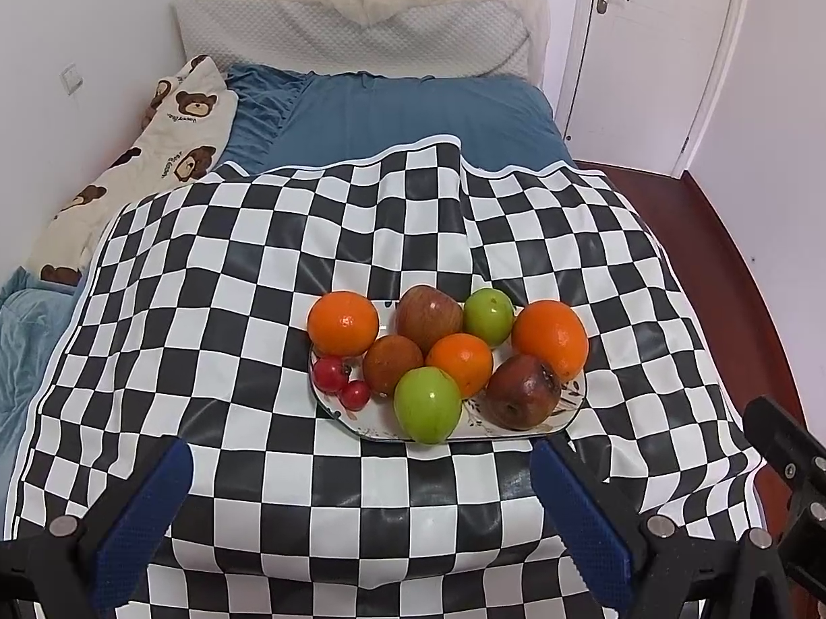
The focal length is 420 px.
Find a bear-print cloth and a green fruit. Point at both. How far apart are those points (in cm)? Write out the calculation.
Bear-print cloth: at (189, 116), depth ≈ 122.9 cm
Green fruit: at (425, 395), depth ≈ 31.2 cm
Difference across the image ≈ 98.5 cm
Depth difference = 122.9 - 31.2 = 91.7 cm
Total distance = √(difference across the image² + depth difference²) = √(98.5² + 91.7²) = 134.6 cm
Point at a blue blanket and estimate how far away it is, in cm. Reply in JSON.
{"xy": [294, 118], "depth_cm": 131.7}
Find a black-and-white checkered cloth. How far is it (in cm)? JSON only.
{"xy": [331, 581], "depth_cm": 30.0}
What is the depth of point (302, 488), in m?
0.309
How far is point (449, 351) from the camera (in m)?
0.352
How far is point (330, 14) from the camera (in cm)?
133.2
